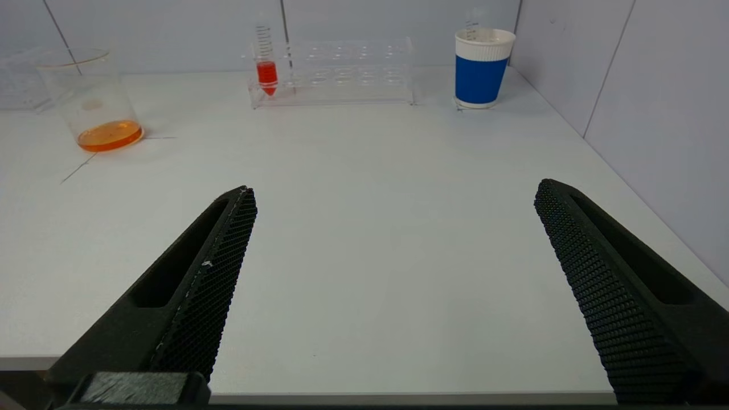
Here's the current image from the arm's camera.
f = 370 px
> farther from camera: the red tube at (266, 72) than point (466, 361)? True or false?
True.
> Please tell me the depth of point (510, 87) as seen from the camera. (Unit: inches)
22.7 inches.
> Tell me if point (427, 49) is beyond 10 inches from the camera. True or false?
True.
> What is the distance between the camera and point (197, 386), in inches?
2.4 inches.
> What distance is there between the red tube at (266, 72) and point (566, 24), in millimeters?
405 millimeters.
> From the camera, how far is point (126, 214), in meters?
0.350 meters.
